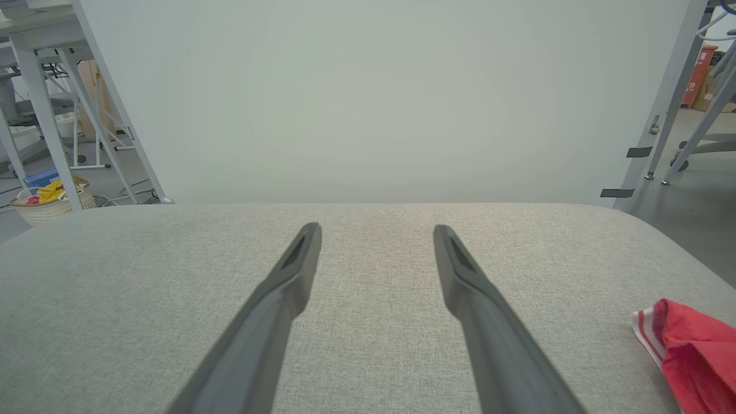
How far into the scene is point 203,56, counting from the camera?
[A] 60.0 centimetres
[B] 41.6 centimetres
A
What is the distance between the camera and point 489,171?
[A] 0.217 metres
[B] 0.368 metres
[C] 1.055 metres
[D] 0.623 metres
D
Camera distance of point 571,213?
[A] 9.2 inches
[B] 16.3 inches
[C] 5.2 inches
B
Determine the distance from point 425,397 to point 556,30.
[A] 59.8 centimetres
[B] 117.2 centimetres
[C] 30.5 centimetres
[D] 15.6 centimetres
A
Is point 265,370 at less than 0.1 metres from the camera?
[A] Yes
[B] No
A
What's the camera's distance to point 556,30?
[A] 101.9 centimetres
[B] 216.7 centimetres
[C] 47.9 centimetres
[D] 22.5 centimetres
C
